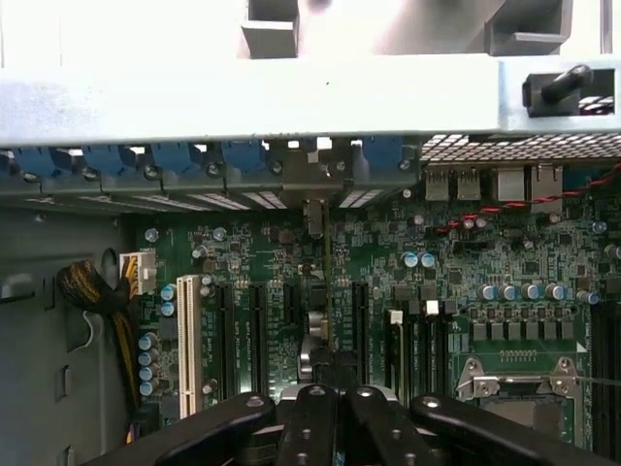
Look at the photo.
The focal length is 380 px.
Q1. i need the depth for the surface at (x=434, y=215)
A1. about 22.8 centimeters

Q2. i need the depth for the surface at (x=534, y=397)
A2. about 22.7 centimeters

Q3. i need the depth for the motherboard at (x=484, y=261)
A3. about 22.9 centimeters

